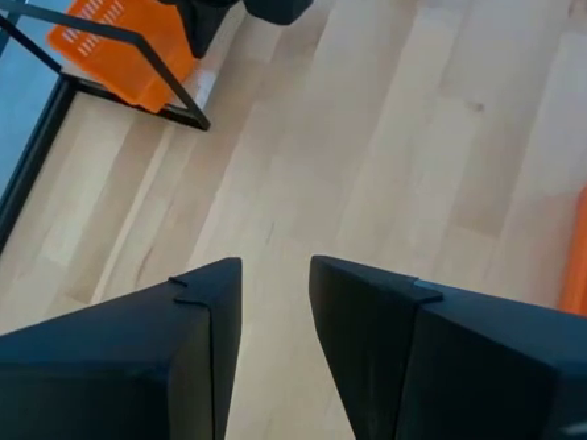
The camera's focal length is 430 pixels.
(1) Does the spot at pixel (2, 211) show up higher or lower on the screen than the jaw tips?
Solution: higher
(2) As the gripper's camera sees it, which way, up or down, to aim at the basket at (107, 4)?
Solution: up
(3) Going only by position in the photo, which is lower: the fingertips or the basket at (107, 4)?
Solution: the fingertips
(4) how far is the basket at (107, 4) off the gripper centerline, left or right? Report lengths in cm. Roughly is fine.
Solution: left 14 centimetres
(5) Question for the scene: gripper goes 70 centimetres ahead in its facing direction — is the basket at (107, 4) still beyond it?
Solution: no
